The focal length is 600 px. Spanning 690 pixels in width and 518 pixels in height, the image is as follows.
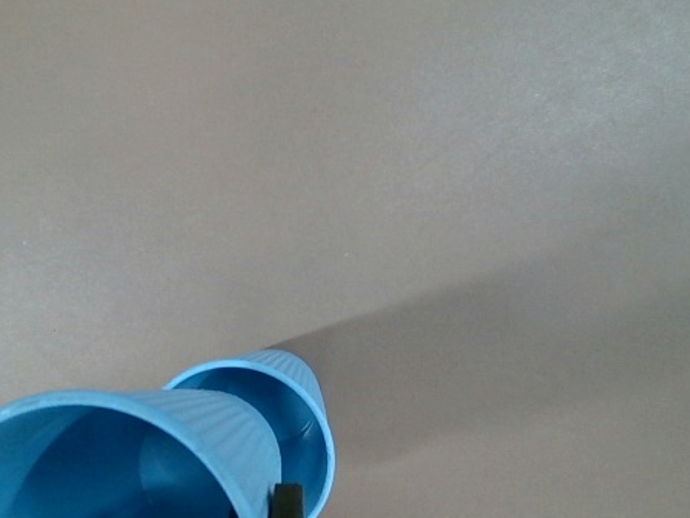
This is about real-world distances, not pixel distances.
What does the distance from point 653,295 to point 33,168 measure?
0.362m

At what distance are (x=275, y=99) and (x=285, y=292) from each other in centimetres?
10.9

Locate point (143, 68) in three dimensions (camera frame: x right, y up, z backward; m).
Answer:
(-0.115, 0.109, -0.340)

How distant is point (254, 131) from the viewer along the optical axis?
339 mm

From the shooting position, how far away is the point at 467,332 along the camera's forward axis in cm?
33.9

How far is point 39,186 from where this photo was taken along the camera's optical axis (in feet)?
1.133

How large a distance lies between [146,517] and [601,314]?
0.848 ft

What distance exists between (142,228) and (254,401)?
121mm

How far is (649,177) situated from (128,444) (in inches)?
11.55

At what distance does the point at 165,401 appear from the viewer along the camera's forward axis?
0.488 ft

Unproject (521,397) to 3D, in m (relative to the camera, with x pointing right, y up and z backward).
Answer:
(0.100, -0.079, -0.339)

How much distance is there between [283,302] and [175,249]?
70 millimetres

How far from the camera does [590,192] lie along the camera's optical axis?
0.333 m

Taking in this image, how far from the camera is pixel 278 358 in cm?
31.8

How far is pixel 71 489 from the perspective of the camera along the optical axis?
17.7cm

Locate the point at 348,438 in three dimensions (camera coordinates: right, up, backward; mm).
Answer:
(2, -106, -345)

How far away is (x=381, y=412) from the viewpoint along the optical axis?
1.125ft

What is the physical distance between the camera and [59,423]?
6.64 inches
